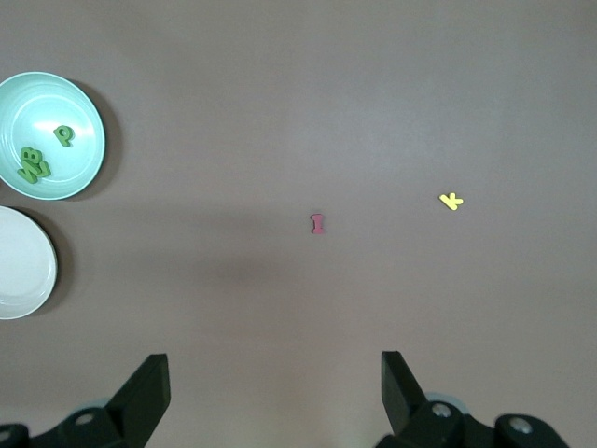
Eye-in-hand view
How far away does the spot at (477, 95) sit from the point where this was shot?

roughly 562 mm

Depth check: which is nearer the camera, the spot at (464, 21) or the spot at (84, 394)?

the spot at (464, 21)

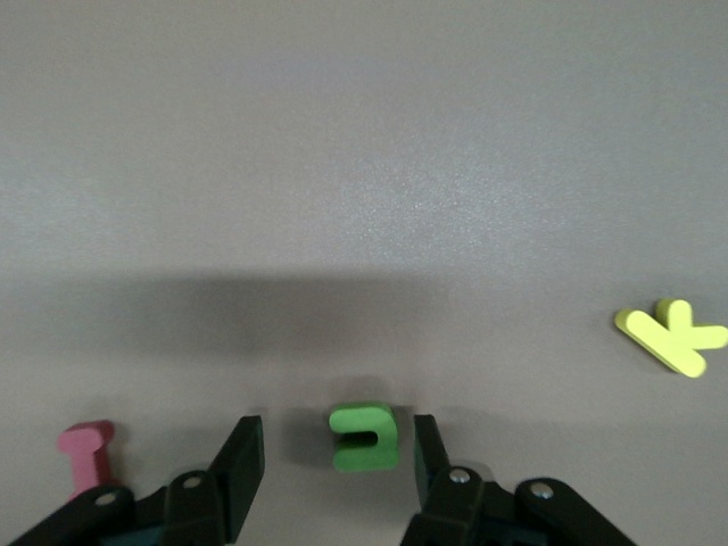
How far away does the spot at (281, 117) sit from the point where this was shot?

roughly 160 mm

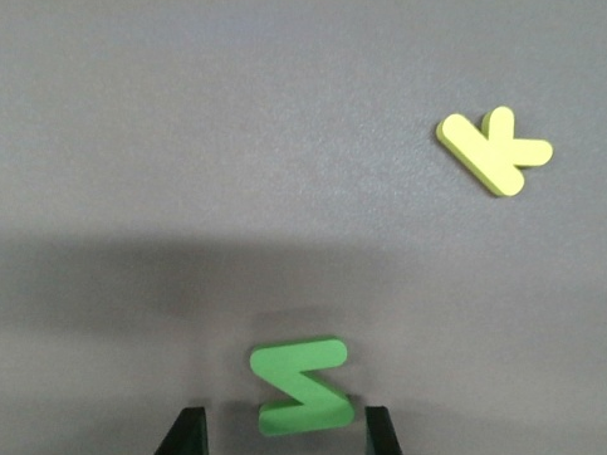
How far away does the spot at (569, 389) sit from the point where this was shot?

roughly 164 mm

